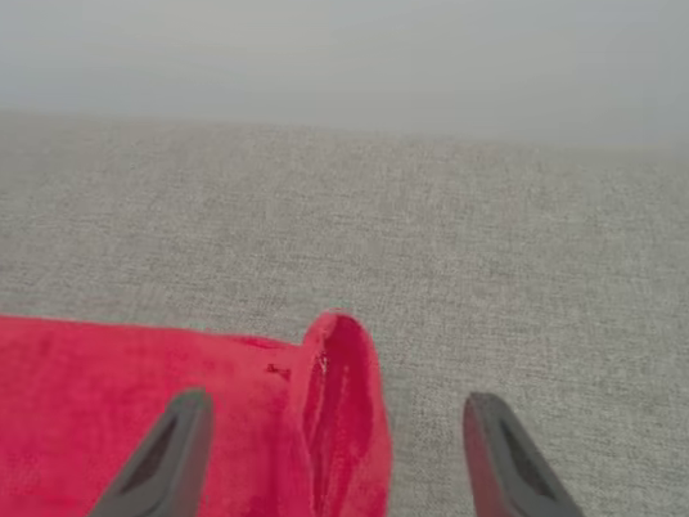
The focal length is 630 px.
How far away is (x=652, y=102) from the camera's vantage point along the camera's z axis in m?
0.418

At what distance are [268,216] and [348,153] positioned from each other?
5.6 centimetres

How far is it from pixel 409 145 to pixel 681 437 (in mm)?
164

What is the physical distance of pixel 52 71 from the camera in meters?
0.459

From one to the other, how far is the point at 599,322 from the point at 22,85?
1.445 ft

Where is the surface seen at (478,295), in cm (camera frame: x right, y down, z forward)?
(4.4, 1.3, 21.2)

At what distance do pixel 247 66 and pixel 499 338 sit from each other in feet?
1.002

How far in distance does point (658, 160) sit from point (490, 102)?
176mm

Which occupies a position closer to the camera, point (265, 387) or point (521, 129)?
point (265, 387)

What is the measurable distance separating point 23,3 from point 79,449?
0.375m

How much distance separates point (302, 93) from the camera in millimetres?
443

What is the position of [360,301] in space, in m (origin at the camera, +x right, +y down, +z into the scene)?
(0.005, 0.015, 0.211)

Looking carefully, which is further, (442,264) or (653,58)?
(653,58)

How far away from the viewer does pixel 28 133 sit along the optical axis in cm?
30.4

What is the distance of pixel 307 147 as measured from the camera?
0.286 m

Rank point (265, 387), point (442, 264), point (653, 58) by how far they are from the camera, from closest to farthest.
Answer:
1. point (265, 387)
2. point (442, 264)
3. point (653, 58)

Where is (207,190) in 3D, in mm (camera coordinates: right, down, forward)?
(-56, -27, 259)

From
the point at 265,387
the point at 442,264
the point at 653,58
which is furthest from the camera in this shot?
the point at 653,58

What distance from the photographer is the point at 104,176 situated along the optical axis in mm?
271

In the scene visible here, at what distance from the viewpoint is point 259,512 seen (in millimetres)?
150

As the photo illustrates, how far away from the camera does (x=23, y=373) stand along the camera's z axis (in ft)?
0.574

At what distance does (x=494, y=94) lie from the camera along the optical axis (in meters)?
0.429
